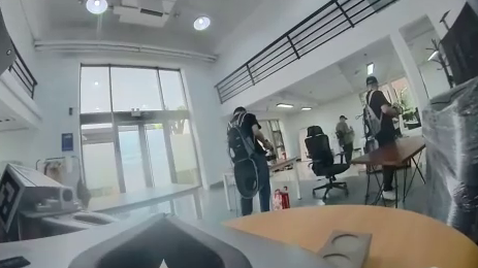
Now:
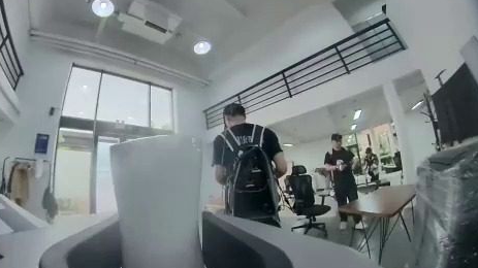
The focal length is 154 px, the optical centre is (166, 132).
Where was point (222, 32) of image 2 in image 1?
[219, 4]
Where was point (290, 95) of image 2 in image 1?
[298, 56]
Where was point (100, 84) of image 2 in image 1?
[110, 77]
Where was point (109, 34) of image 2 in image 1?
[109, 29]
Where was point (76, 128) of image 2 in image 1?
[96, 122]
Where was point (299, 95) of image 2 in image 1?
[307, 55]
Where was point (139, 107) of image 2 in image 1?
[151, 93]
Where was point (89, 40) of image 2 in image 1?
[91, 39]
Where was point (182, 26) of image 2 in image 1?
[177, 6]
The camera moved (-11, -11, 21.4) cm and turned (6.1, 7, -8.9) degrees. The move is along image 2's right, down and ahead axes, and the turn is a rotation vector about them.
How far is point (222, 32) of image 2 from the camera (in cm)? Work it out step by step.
In image 1: (219, 4)
Lens distortion: too large to triangulate
Estimated depth ≈ 601.4 cm
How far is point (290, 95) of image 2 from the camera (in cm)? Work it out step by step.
In image 1: (298, 56)
Lens distortion: too large to triangulate
Estimated depth ≈ 433.3 cm
